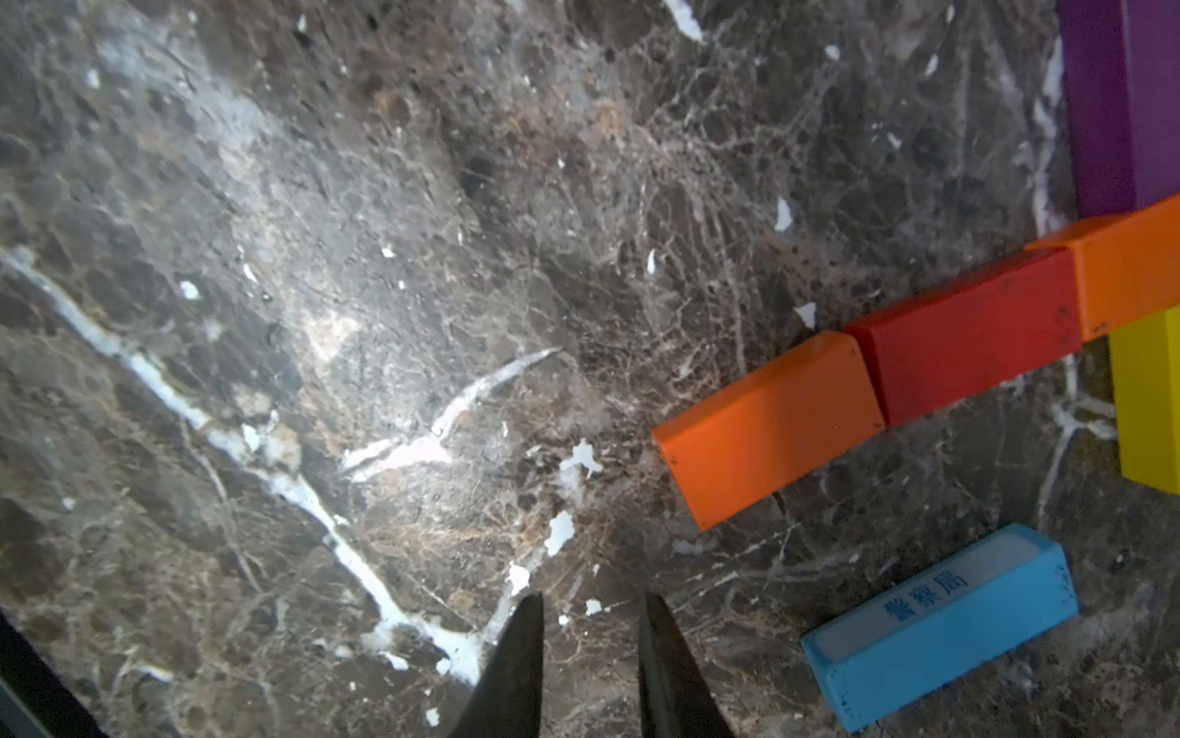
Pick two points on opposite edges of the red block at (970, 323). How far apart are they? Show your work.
Physical size ~ 3.1 cm
Edges: (953, 281), (996, 384)
Apparent size = sqrt((996 - 953)**2 + (384 - 281)**2) = 112 px
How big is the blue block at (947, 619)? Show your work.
Physical size ~ 8.8 cm
Edges: (821, 687), (1064, 558)
Apparent size = sqrt((1064 - 821)**2 + (687 - 558)**2) = 275 px
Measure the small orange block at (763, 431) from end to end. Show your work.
Physical size ~ 6.1 cm
Edges: (676, 481), (867, 372)
Apparent size = sqrt((867 - 676)**2 + (481 - 372)**2) = 220 px
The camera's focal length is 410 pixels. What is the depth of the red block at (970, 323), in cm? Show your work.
Depth = focal length * physical size / apparent size = 410 * 3.1 / 112 = 11.3 cm
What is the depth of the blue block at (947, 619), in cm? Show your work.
Depth = focal length * physical size / apparent size = 410 * 8.8 / 275 = 13.1 cm
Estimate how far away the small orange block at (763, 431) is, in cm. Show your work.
Depth = focal length * physical size / apparent size = 410 * 6.1 / 220 = 11.4 cm
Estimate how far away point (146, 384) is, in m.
0.11
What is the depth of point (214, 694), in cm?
13.4
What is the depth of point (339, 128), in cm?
10.6
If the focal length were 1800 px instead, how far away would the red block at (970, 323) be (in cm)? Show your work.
Depth = focal length * physical size / apparent size = 1800 * 3.1 / 112 = 49.8 cm
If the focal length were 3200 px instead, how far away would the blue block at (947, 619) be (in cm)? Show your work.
Depth = focal length * physical size / apparent size = 3200 * 8.8 / 275 = 102.4 cm
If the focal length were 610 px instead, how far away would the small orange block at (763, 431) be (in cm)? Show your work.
Depth = focal length * physical size / apparent size = 610 * 6.1 / 220 = 16.9 cm
